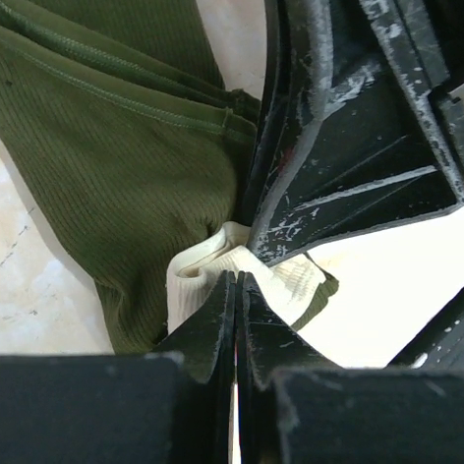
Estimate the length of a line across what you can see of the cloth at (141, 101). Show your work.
Real span ≈ 8.8 cm
Opposite edges: (21, 174), (213, 59)
Apparent span = sqrt((213 - 21)^2 + (174 - 59)^2) = 224 px
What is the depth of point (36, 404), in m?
0.031
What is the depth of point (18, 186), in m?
0.148
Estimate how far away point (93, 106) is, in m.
0.156
